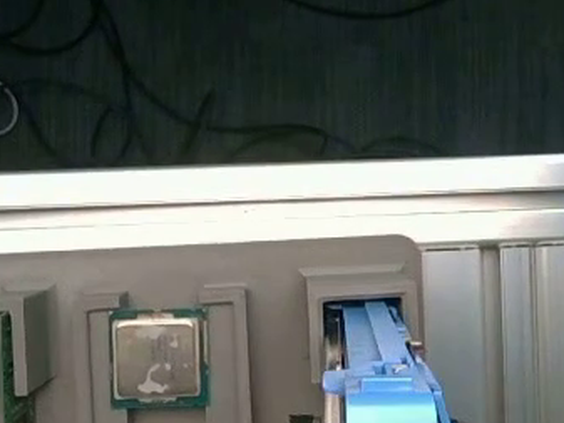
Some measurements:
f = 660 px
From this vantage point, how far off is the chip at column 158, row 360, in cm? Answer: approximately 25.9 centimetres
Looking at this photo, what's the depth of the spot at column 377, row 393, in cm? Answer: approximately 12.9 centimetres
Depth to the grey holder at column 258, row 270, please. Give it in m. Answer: approximately 0.268 metres
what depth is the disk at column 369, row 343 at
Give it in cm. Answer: approximately 16.5 centimetres
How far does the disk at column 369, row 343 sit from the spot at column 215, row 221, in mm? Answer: approximately 126 millimetres
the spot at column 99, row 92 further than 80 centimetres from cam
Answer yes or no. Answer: yes
